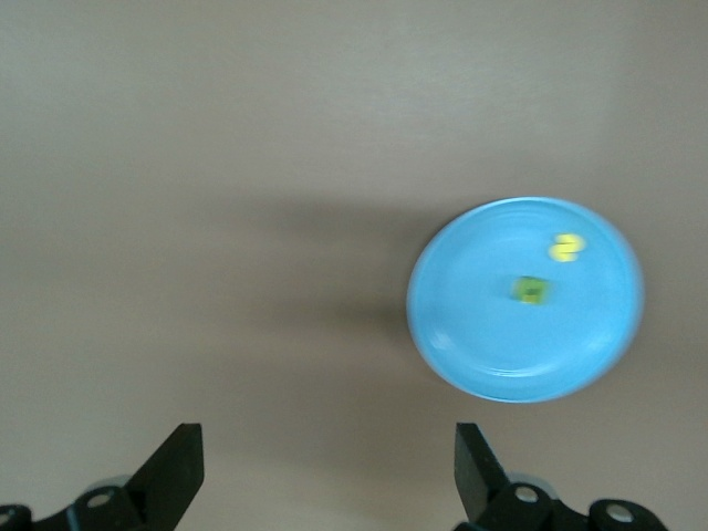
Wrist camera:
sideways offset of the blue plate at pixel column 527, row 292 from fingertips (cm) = right by 17
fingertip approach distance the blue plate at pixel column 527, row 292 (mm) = 238
